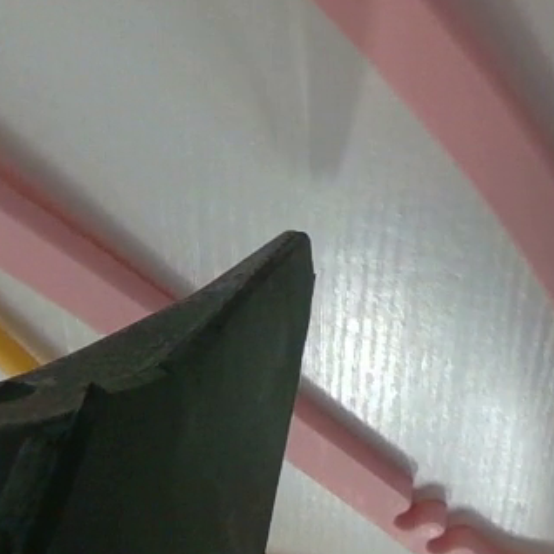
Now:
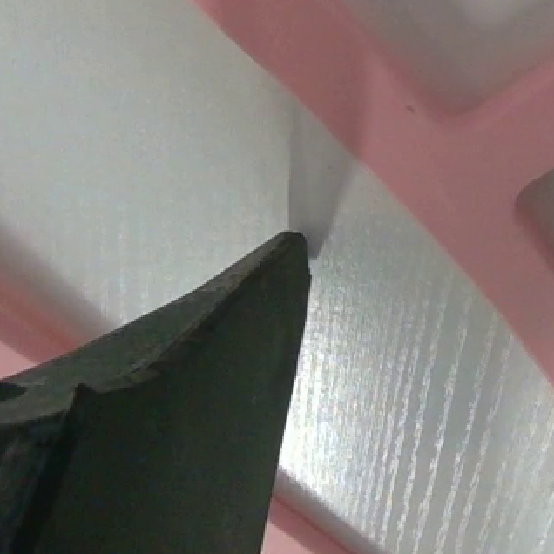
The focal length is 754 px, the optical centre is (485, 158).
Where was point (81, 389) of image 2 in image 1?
on the gripper
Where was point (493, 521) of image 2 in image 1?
out of view
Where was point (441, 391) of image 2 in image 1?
out of view
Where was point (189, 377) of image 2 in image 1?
on the gripper
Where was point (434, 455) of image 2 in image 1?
out of view
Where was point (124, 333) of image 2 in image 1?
on the gripper
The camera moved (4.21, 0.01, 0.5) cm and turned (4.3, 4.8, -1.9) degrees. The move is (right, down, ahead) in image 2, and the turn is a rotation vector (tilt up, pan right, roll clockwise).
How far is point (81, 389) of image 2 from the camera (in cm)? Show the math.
Same point in image 1: it moves with the camera, so can't triangulate
Estimated depth: about 7.3 cm
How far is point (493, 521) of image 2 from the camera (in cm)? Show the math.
Same point in image 1: out of view, so can't triangulate
Estimated depth: about 19.8 cm
